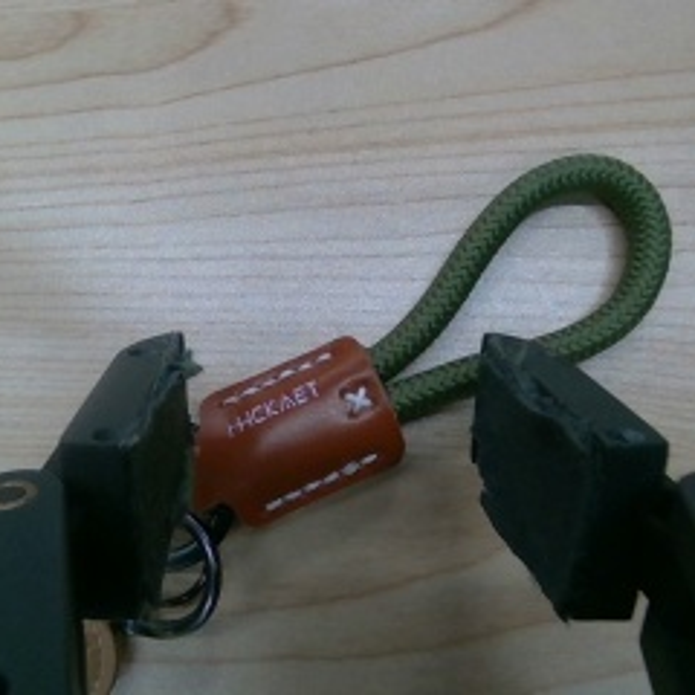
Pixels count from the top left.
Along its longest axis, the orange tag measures 3.7 centimeters.
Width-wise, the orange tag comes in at 2.5 centimeters.
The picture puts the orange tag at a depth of 11.1 centimeters.
